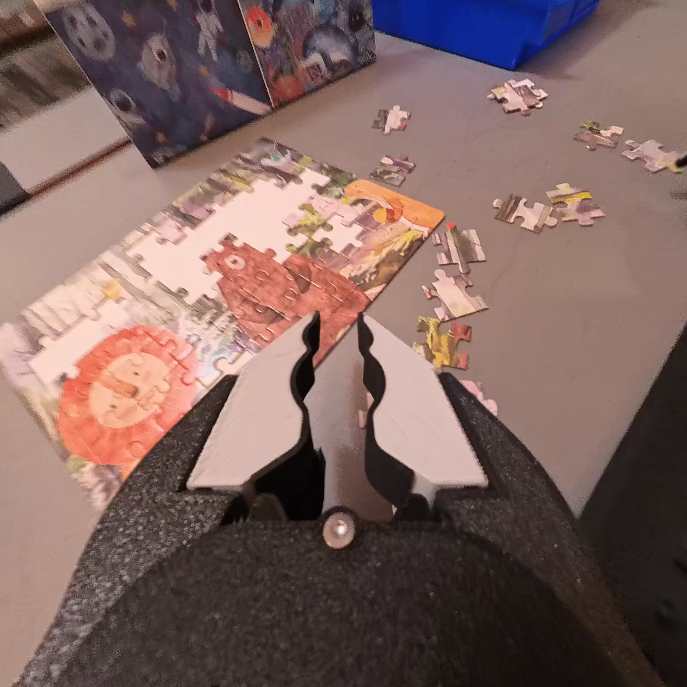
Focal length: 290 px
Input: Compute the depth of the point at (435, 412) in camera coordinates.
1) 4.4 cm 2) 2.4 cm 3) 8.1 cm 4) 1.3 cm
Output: 3)
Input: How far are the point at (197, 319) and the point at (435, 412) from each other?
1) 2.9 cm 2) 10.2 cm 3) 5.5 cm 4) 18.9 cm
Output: 4)
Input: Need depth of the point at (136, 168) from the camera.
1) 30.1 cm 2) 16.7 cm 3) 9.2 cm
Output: 1)
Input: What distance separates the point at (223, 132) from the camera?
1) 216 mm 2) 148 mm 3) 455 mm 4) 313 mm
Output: 4)
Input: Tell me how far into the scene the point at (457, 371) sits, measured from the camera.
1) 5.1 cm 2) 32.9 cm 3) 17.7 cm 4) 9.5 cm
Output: 3)
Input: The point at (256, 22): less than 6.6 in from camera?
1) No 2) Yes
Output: 1)
